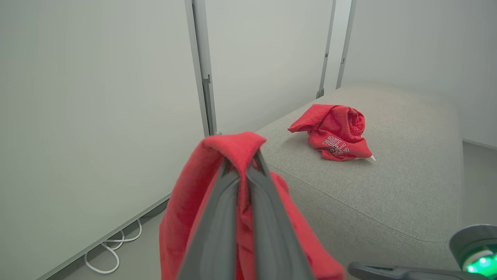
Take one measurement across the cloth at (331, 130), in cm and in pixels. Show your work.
True size ≈ 13.4 cm
Endpoints: (330, 159), (332, 105)
Size in the image = √((332 − 330)² + (159 − 105)²) = 54 px
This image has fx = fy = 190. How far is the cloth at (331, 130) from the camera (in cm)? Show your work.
Distance from the camera = focal length × true size / size in the image = 190 × 13.4 / 54 = 47.1 cm
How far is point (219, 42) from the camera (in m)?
0.72
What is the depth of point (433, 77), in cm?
101.7
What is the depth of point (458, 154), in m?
0.48
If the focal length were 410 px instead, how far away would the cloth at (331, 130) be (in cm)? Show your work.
Distance from the camera = focal length × true size / size in the image = 410 × 13.4 / 54 = 101.7 cm
